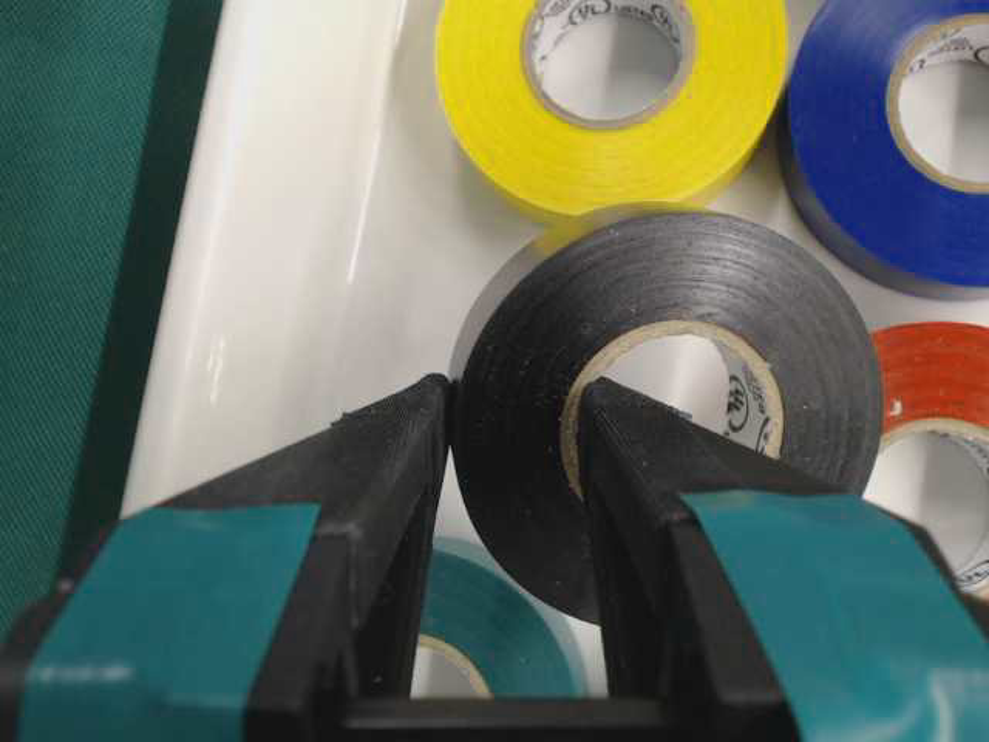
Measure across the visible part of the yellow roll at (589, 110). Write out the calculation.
Physical size ≈ 6.7 cm
Opposite edges: (445, 110), (771, 110)
Size in pixels = 771 - 445 = 326 px
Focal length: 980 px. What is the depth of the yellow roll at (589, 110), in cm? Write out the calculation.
Depth = focal length * physical size / size in pixels = 980 * 6.7 / 326 = 20.1 cm
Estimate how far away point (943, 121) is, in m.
0.205
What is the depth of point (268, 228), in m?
0.206
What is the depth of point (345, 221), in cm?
22.6
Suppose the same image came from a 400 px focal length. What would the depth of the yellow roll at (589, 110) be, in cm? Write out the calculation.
Depth = focal length * physical size / size in pixels = 400 * 6.7 / 326 = 8.2 cm
